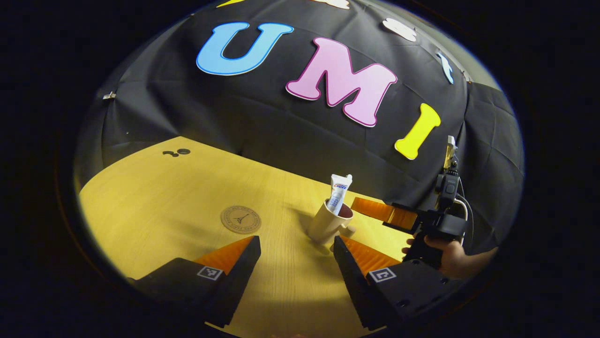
Q: Compare the depth of the point at (380,169) and the cup at (326,225); which is closer to the camera?
A: cup at (326,225)
Q: camera distance: the toothpaste at (338,193) less than the point at (228,223)? Return a boolean.
A: false
Q: Assess if the round brown coaster at (241,219) is at a larger distance from the camera than the point at (258,142). Return a boolean.
A: false
Q: How far back is the point at (193,203) relative to the point at (229,278), as seen by the camera (centimetres)? A rough figure will do. Digits only.
A: 20
Q: How far is it from the point at (412,120) over to the round brown coaster at (241,219) (centimetres)? A rough figure will do. Digits only.
A: 73
Q: Please report the distance between the lens and the point at (412,120). Measure in centimetres. A rough figure will do. Digits only.
A: 46
